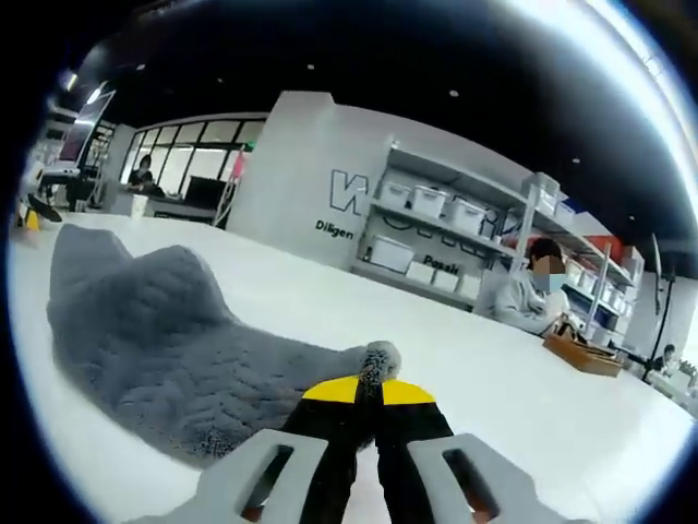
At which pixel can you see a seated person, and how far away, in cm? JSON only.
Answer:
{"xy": [529, 295], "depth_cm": 102.4}

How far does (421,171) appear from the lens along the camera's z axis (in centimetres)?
225.7

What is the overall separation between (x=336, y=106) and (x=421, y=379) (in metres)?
3.176

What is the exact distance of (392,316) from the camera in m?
0.496

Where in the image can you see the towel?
[142,338]

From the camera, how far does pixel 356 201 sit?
8.391 feet

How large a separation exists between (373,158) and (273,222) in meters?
1.413

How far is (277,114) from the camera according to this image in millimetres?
2354

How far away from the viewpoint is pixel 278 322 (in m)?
0.283

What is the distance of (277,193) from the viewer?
2546 mm

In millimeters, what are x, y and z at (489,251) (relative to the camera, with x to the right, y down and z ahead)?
(1496, -250, 2424)

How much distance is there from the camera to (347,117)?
2433 millimetres

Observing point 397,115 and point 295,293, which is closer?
point 295,293

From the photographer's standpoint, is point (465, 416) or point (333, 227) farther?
point (333, 227)

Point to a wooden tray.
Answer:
(584, 353)

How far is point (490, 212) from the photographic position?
242.6 cm

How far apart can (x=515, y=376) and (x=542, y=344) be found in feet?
1.728

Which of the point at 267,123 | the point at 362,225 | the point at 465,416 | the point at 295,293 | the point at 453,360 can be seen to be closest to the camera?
the point at 465,416

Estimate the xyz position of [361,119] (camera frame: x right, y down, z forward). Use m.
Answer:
(-0.002, -1.911, 2.432)

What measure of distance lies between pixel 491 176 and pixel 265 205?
9.227 ft
